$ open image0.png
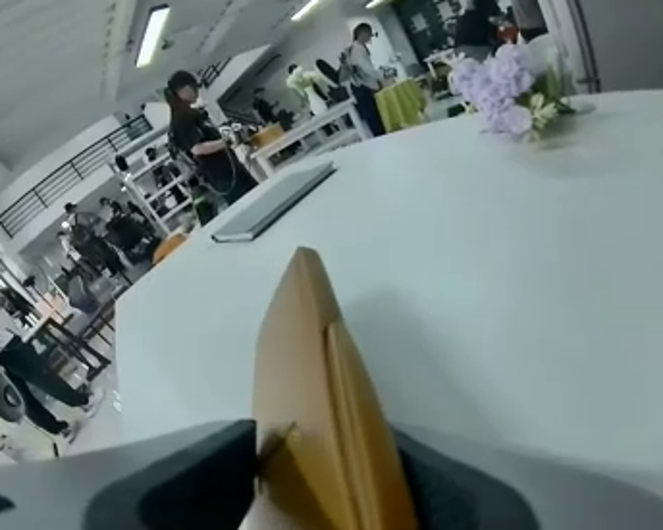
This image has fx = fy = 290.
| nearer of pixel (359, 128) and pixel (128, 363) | pixel (128, 363) |
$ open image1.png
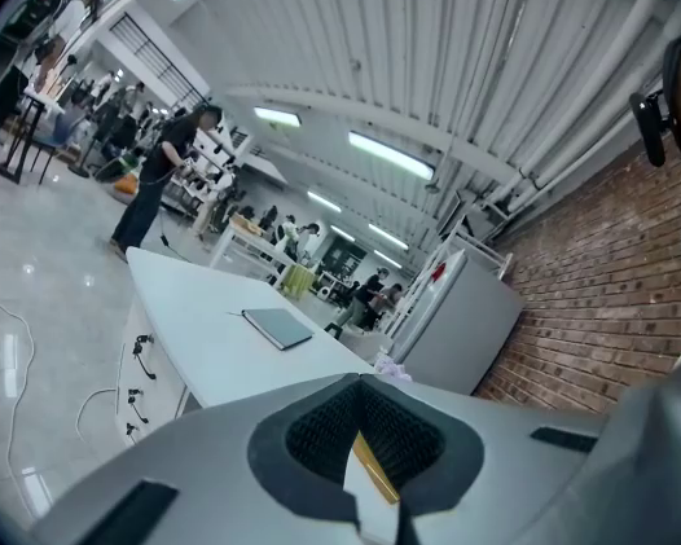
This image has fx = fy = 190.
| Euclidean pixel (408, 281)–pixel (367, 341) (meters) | 3.465 |
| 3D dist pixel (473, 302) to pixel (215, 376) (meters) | 1.267 |
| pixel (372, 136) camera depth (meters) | 2.634 |
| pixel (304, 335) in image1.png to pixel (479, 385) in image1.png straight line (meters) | 1.249 |
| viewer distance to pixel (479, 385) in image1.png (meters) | 1.011 |
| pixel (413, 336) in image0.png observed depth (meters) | 0.150 |
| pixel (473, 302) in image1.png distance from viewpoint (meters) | 1.031 |
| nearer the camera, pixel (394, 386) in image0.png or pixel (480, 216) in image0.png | pixel (394, 386) in image0.png |
